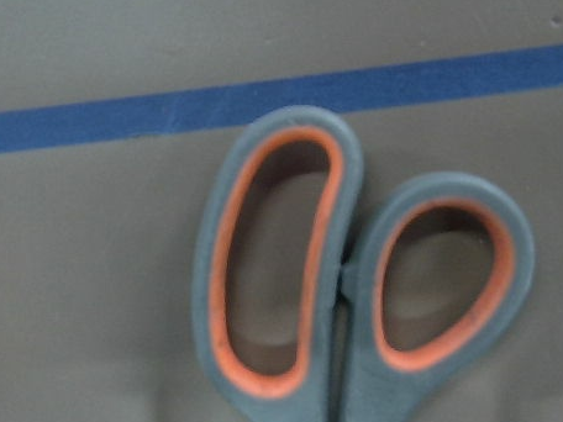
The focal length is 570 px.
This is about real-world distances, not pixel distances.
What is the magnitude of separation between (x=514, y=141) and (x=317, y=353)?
7.1 centimetres

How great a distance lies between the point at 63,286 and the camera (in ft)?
0.475

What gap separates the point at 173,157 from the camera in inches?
5.64

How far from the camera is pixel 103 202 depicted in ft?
0.472

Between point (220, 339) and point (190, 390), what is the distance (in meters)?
0.017

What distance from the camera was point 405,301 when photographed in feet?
0.470

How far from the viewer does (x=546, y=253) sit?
143 millimetres

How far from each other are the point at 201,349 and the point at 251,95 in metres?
0.064

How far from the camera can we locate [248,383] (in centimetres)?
13.7

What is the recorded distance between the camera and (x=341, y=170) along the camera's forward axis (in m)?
0.139

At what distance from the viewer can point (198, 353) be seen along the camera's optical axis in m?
0.144

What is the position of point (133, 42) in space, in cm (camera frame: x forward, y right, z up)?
(14.2, -3.6, 4.1)

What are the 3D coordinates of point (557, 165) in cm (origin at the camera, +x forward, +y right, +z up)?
(14.2, 6.8, 1.1)

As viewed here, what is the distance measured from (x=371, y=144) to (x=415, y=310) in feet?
0.141

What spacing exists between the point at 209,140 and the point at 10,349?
0.243 feet

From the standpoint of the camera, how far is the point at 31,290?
14.5 centimetres

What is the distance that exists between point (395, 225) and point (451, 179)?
1.8 centimetres

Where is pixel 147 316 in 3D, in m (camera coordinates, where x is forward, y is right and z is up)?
(0.145, -0.034, -0.027)
